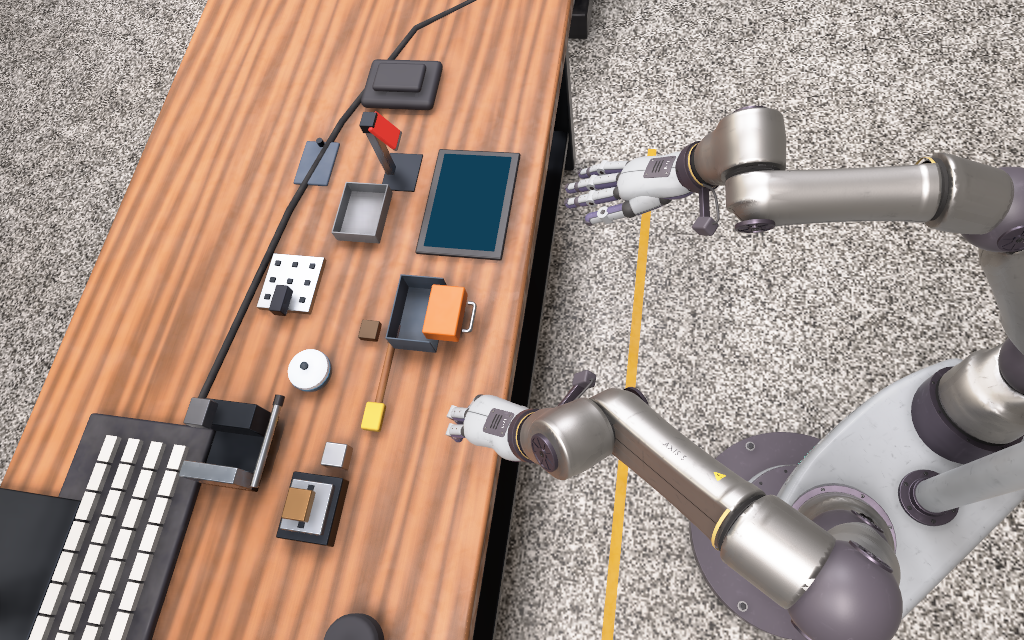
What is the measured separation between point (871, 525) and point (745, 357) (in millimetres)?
1187

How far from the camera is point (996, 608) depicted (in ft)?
5.66

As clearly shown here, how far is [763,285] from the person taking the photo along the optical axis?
214.4 cm

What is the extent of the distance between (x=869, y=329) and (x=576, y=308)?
89.0cm

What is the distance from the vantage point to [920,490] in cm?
107.0

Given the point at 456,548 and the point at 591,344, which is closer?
the point at 456,548

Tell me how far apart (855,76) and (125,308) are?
2.42m

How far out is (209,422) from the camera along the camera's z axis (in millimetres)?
1238

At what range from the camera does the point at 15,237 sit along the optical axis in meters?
2.61

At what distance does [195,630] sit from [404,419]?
0.52 m

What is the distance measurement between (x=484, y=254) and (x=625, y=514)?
0.95 m

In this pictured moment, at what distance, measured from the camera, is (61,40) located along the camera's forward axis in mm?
3022

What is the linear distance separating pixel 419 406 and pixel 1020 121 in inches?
88.96

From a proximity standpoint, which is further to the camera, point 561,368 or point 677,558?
point 561,368

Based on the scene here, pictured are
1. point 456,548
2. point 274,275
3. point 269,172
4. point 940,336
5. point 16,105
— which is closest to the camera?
point 456,548

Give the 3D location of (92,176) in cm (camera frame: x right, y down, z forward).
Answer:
(-167.0, -57.1, 268.5)

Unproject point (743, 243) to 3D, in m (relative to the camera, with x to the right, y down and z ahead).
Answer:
(0.758, -0.251, 2.210)

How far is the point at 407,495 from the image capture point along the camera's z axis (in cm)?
124.6

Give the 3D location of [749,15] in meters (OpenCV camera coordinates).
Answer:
(0.907, -1.162, 2.575)

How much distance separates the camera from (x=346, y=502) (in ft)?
4.12

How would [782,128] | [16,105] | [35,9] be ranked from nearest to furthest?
[782,128], [16,105], [35,9]

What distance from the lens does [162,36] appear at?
9.672 ft

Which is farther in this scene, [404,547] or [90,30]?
[90,30]
